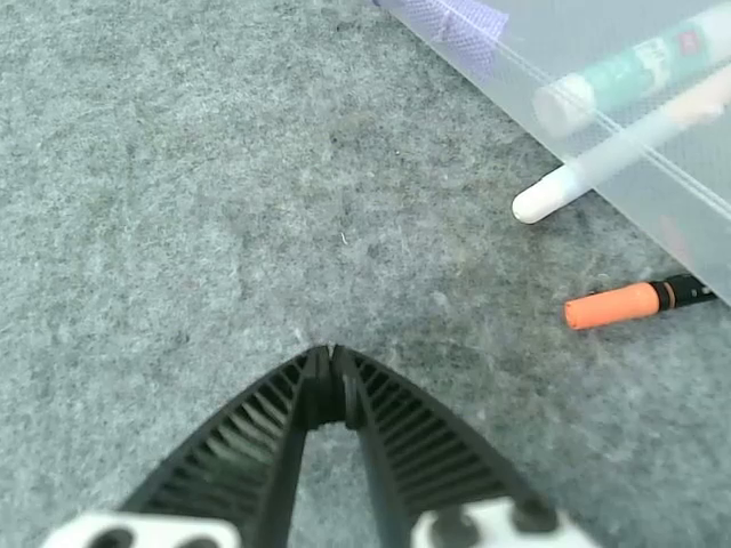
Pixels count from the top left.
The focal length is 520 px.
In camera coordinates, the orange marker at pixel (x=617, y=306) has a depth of 16.0 centimeters.
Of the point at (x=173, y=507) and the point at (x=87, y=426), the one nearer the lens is the point at (x=173, y=507).
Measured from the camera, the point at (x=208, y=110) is 18.2 centimeters away.
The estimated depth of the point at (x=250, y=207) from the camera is 17.5 centimeters.
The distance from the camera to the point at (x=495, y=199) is 17.6 centimeters.
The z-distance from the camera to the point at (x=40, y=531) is 15.0 centimeters.
